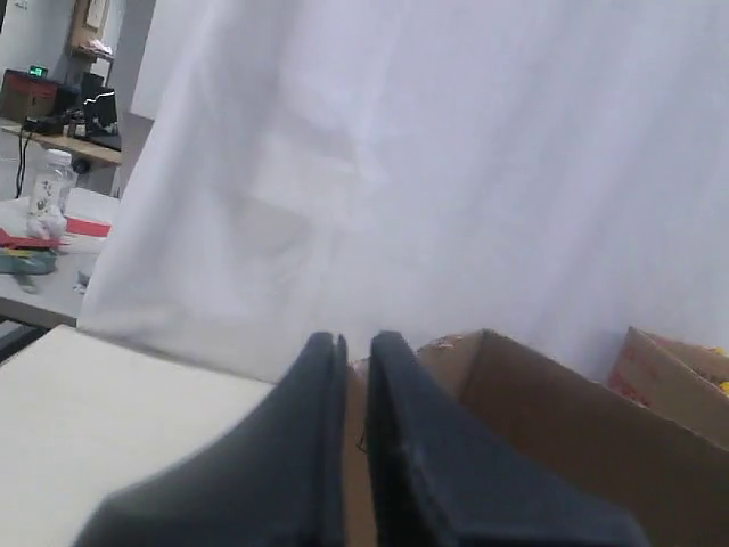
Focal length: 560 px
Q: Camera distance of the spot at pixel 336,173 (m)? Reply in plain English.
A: Seen from the camera, the spot at pixel 336,173 lies at a depth of 0.650 metres.
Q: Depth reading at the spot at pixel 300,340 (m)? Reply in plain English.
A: Seen from the camera, the spot at pixel 300,340 lies at a depth of 0.697 metres.
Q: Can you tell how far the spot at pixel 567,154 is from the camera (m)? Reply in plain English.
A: The spot at pixel 567,154 has a depth from the camera of 0.668 metres.
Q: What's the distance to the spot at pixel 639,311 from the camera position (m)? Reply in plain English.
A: The estimated depth of the spot at pixel 639,311 from the camera is 0.724 metres.
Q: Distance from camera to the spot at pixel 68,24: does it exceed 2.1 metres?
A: Yes
